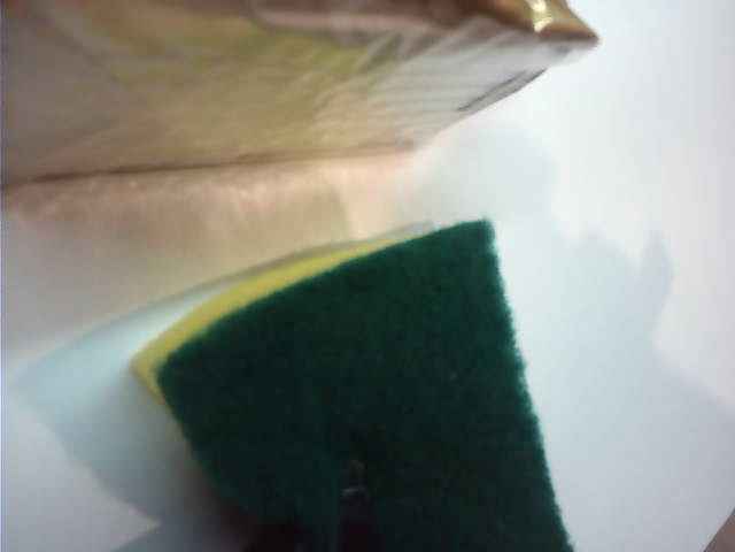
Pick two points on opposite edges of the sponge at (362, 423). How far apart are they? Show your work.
Real size: about 6.4 cm
Edge pixels: (202, 463), (524, 383)
Apparent size = sqrt((524 - 202)^2 + (463 - 383)^2) = 332 px
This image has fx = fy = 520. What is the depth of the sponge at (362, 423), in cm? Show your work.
Distance from the camera = focal length * real size / apparent size = 520 * 6.4 / 332 = 10.0 cm
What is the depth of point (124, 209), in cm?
9.4
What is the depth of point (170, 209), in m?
0.10
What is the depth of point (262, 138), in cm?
9.7
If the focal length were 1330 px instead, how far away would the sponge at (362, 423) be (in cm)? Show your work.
Distance from the camera = focal length * real size / apparent size = 1330 * 6.4 / 332 = 25.6 cm
